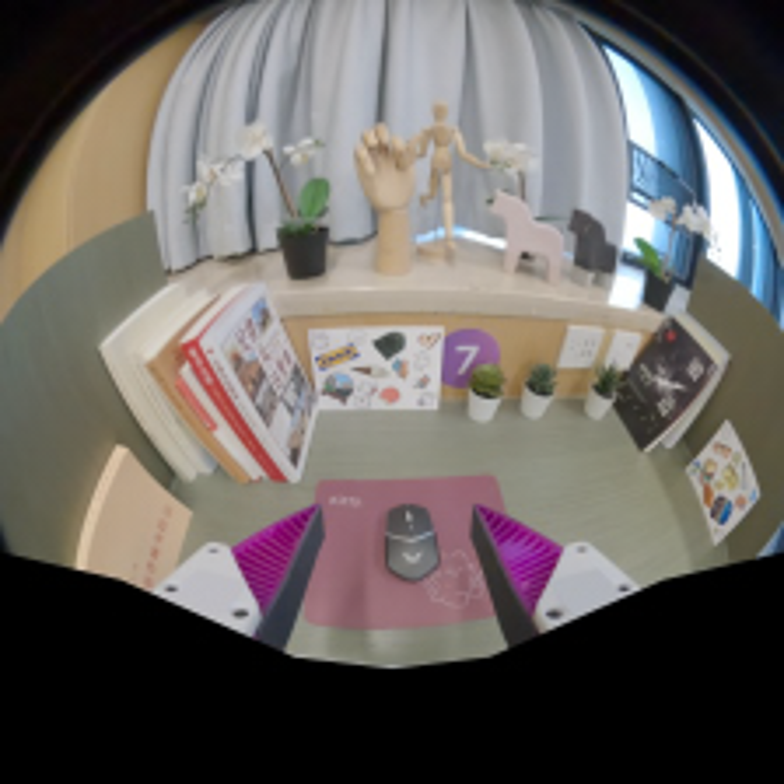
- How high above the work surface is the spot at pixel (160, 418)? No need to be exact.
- Approximately 133 mm
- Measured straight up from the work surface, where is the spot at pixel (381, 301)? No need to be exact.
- Approximately 194 mm
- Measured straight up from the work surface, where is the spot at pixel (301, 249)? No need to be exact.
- Approximately 270 mm
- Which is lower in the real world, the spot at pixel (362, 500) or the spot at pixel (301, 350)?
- The spot at pixel (362, 500)
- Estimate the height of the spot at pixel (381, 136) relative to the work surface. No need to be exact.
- Approximately 449 mm
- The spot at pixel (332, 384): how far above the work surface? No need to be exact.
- Approximately 53 mm
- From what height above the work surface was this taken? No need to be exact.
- Approximately 377 mm
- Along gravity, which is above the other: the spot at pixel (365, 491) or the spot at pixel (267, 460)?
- The spot at pixel (267, 460)
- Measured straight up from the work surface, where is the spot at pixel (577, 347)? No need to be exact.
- Approximately 123 mm
